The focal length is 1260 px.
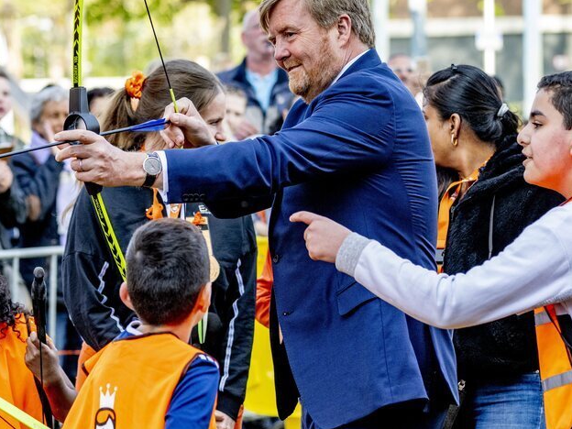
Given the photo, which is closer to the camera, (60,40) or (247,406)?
(247,406)

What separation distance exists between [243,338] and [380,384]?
1.41 metres

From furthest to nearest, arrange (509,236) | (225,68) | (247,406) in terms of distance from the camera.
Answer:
(225,68), (247,406), (509,236)

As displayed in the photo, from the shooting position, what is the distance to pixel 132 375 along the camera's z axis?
323 cm

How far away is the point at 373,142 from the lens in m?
3.60

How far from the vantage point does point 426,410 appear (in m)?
3.63

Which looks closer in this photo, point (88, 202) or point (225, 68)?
point (88, 202)

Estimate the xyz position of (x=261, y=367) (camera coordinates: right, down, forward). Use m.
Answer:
(-0.15, 0.96, 7.87)

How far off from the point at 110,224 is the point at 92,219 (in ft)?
0.74

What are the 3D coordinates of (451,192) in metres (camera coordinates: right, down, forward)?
(0.63, -0.09, 4.79)

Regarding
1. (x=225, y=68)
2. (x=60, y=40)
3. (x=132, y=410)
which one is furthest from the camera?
(x=60, y=40)

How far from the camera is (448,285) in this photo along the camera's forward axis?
129 inches

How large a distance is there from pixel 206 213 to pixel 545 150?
173 centimetres

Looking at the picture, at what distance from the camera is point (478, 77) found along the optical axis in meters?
4.75

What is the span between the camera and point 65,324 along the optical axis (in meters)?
7.94

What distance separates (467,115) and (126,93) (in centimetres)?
128

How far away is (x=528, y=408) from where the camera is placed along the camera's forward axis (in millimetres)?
4345

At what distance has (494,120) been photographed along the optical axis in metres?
4.76

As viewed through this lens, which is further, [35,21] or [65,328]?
[35,21]

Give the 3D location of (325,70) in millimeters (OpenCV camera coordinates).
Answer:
(121, -438, 3818)

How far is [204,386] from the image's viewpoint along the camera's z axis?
3.20m

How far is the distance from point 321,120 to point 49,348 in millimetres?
1126

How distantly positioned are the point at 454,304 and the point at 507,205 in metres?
1.19
